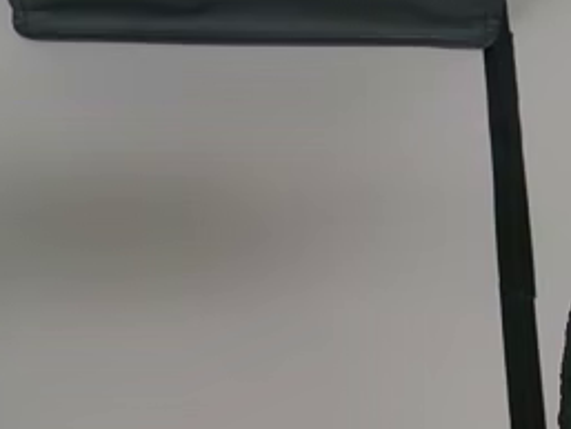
I want to know how far the spot at (238, 425) is from the camera.
Answer:
Around 43.4 cm.
What's the depth of the spot at (234, 427) in this frame?
Answer:
Depth: 43.4 cm.
depth of the spot at (385, 36)
Answer:
It's about 53.2 cm away.
How far from the camera would you say the spot at (269, 367) is?
Answer:
Roughly 44.7 cm.
